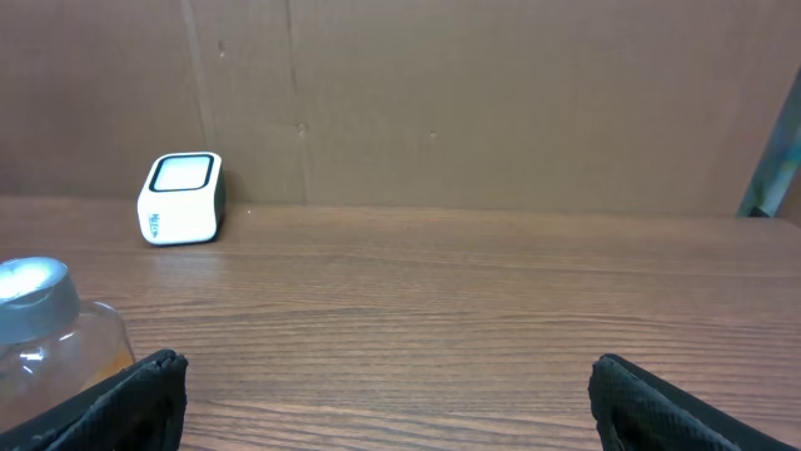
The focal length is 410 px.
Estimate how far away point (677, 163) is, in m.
0.584
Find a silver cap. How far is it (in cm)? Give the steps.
Pixel: (31, 282)
Opposite edges: (40, 257), (40, 338)
Size in the image = 338 - 257 = 81 px
True size ≈ 3.5 cm
Distance from the camera = focal length · true size / size in the image = 410 · 3.5 / 81 = 17.7 cm
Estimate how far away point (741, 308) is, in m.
0.410
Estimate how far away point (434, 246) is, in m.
0.522
